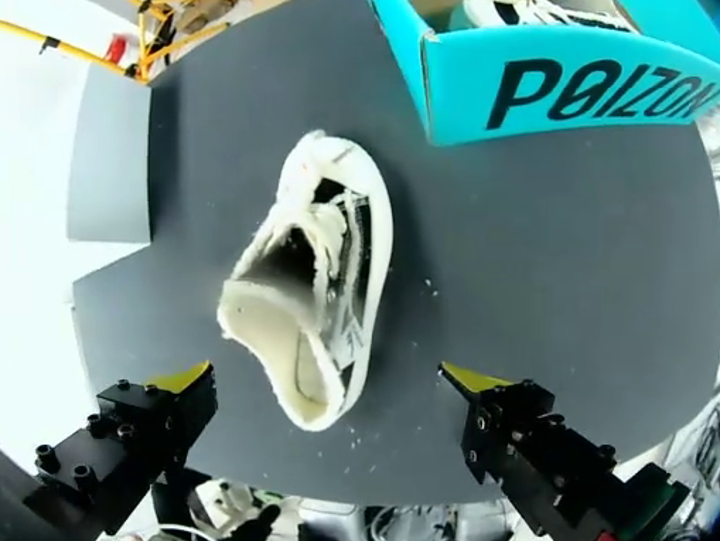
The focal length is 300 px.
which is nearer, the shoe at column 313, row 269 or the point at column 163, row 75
shoe at column 313, row 269

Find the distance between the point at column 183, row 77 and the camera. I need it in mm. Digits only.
334

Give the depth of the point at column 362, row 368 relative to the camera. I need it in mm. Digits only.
255

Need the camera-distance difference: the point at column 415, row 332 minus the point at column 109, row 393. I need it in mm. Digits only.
209

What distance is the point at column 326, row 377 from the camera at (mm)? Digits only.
216

